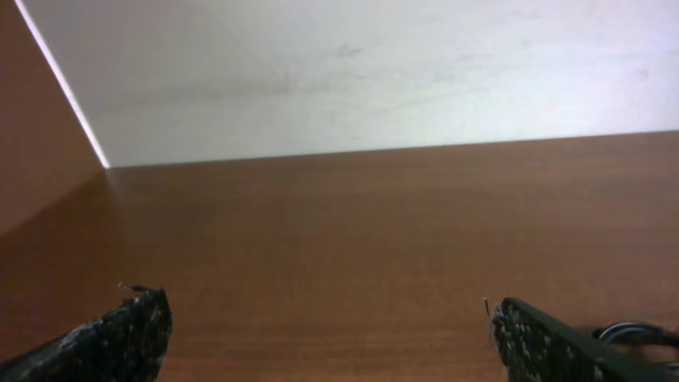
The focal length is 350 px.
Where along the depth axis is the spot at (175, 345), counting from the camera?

30.0 centimetres

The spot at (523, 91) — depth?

55.9 centimetres

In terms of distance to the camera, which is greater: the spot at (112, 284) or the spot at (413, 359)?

The spot at (112, 284)

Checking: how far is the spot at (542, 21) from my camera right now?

50.6 centimetres

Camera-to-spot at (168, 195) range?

55.5 centimetres

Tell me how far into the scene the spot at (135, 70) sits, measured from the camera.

59.3 centimetres

